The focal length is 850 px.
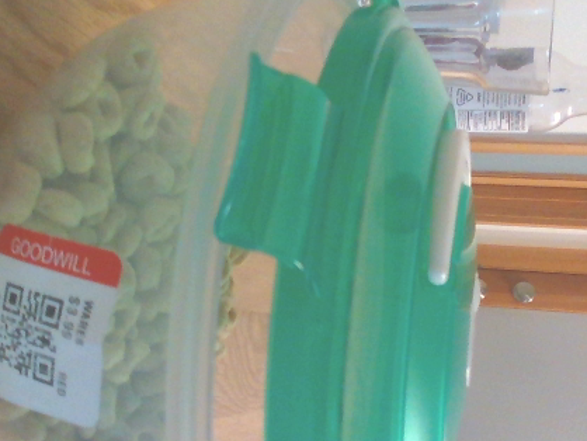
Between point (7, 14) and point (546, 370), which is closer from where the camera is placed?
point (7, 14)

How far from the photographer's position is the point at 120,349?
0.147 metres

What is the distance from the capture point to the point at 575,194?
2.236 metres

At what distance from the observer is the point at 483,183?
2.312m

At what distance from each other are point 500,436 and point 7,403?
2.511m

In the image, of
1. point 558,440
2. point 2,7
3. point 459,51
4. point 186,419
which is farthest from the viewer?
point 558,440

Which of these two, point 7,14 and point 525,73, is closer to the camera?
point 7,14

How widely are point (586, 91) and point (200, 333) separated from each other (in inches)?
23.60

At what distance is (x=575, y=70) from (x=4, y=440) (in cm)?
60.3

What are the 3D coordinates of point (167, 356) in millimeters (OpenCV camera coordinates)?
(-21, 23, 145)

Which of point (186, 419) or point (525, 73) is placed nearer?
point (186, 419)

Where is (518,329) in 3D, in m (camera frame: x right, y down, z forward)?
(0.673, 0.326, 2.528)

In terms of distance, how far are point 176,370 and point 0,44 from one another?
0.129m

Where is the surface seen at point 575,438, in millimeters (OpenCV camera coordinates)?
(817, 635, 2455)

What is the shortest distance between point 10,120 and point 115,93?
0.295 ft

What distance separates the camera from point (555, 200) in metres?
2.253

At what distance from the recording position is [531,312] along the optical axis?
2.512 metres

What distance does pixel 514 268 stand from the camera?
255.0 cm

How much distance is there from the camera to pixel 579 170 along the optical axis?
7.008 ft

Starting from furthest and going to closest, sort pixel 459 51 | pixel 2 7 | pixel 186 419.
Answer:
pixel 459 51, pixel 2 7, pixel 186 419

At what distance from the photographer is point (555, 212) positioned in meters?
2.254

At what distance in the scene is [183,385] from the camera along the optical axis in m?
0.144
